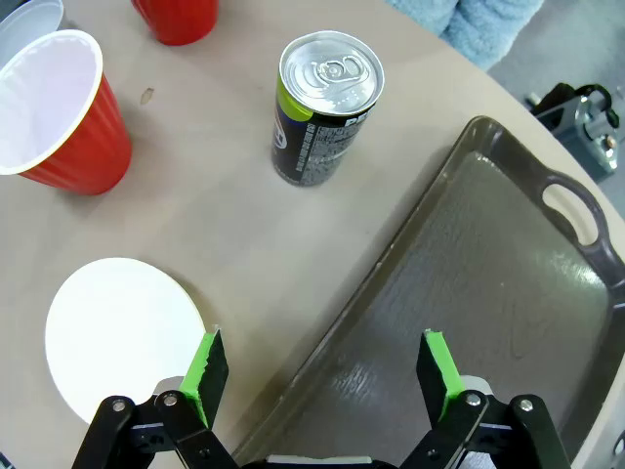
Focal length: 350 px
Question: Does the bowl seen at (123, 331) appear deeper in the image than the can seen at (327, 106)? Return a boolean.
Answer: true

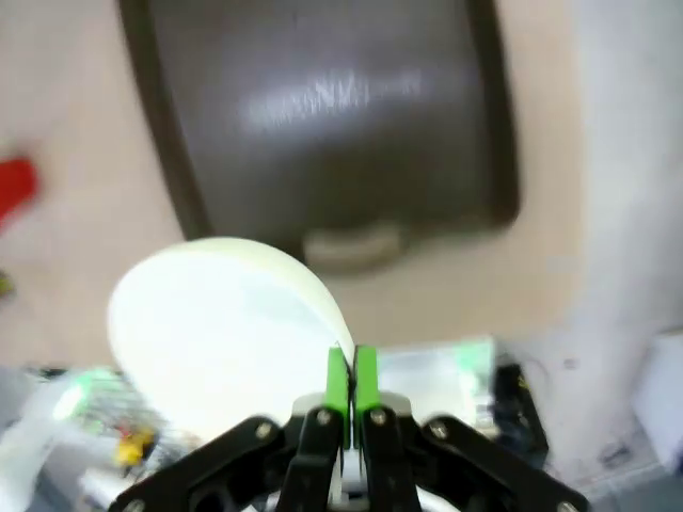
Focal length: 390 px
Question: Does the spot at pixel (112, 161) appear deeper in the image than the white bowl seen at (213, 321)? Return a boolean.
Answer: true

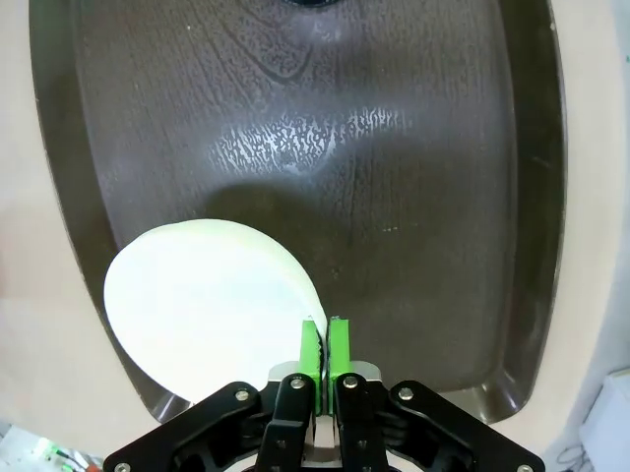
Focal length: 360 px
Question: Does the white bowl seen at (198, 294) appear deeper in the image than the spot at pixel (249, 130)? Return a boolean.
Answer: false

